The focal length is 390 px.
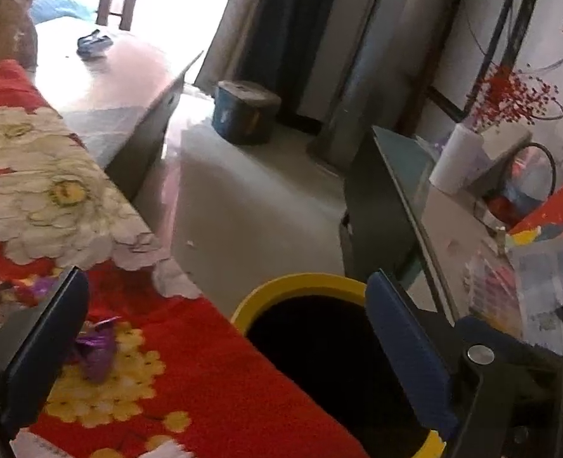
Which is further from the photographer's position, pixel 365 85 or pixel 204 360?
pixel 365 85

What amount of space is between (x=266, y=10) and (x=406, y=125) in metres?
0.939

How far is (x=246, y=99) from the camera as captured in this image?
1755 millimetres

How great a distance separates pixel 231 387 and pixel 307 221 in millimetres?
1306

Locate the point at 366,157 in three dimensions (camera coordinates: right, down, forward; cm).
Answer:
(30.4, -24.6, 134.9)

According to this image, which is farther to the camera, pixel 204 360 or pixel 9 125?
pixel 9 125

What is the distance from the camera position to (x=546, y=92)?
0.834 meters

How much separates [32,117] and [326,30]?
6.084ft

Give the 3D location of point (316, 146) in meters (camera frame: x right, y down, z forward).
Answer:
(0.186, -0.430, 2.013)

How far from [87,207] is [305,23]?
186.6cm

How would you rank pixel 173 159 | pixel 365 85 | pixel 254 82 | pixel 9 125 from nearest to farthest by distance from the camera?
pixel 9 125, pixel 173 159, pixel 365 85, pixel 254 82

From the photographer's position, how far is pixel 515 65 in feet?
3.737

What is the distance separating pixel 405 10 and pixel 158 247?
1686 millimetres

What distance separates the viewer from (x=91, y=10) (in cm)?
200.2

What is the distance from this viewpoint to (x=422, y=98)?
182.8 centimetres

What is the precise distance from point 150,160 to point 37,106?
943 mm

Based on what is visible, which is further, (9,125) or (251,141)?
(251,141)

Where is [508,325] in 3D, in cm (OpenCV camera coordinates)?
(43.4, 19.7, 63.5)

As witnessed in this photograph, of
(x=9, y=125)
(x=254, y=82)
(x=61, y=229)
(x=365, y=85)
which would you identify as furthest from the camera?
(x=254, y=82)

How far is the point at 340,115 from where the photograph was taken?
1.896 meters

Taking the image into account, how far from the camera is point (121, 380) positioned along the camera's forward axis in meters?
0.227

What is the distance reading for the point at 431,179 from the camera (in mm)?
1109

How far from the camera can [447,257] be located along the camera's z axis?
2.590 feet
